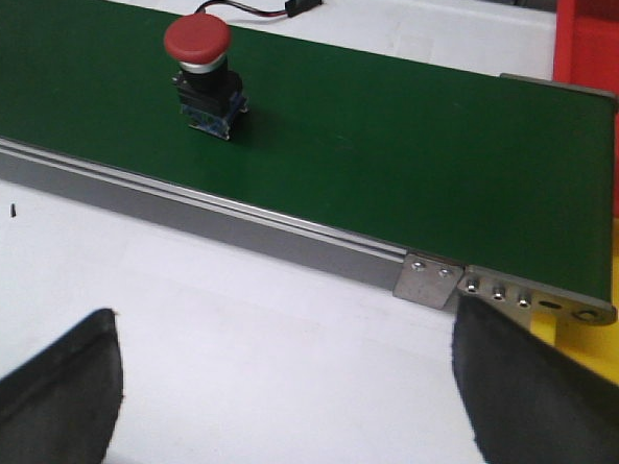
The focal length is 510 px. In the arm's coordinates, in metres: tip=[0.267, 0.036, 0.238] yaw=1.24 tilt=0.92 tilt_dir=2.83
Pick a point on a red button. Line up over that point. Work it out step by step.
Red button: at (197, 37)
Going straight down, the gripper lands at: (307, 443)
Offset right in the image ~ -0.051 m
Offset up in the image ~ 0.196 m
Image right, in the arm's axes = (cos(yaw), sin(yaw)) = (cos(1.24), sin(1.24)) = (0.325, 0.946)
Image up, in the arm's axes = (-sin(yaw), cos(yaw)) = (-0.946, 0.325)
Move = offset right * image right + offset up * image up = -0.051 * (0.325, 0.946) + 0.196 * (-0.946, 0.325) = (-0.202, 0.015) m
Target = tip + move = (0.267, 0.036) + (-0.202, 0.015) = (0.065, 0.051) m
Length of the move = sqrt((-0.202)**2 + 0.015**2) = 0.203 m
Lined up already (within 0.02 m)? 0.203 >= 0.02, so no
